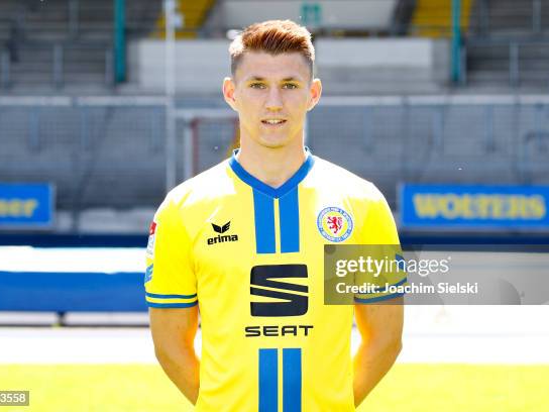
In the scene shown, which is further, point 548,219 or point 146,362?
point 548,219

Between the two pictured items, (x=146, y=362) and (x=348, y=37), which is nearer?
(x=146, y=362)

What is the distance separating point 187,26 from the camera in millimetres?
25500

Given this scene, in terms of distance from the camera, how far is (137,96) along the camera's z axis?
21.6 m

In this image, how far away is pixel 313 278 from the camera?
237cm

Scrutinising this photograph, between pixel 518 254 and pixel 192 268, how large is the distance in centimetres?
1367

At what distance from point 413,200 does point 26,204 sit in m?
8.13

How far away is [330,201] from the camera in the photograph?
2433 mm

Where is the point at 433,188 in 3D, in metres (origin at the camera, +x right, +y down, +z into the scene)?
(3.28, -0.36, 18.68)

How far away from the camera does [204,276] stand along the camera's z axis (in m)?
2.40

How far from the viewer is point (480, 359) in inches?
311

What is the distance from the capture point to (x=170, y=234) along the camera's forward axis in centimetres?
245

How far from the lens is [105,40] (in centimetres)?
2431

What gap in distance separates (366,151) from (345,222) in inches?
700

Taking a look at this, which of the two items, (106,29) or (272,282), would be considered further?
(106,29)

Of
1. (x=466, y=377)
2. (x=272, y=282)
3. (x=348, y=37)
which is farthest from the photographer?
(x=348, y=37)

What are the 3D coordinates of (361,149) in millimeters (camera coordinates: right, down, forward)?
(1940, -1245, 20107)

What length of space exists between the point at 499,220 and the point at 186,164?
6726 millimetres

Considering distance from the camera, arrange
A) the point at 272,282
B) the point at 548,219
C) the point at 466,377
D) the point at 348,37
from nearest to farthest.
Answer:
the point at 272,282 → the point at 466,377 → the point at 548,219 → the point at 348,37

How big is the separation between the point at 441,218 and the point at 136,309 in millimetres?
10292

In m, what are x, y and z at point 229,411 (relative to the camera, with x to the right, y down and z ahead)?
(-0.12, 0.54, 2.37)

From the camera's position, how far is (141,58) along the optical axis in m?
22.9

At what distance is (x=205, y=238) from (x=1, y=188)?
17468 mm
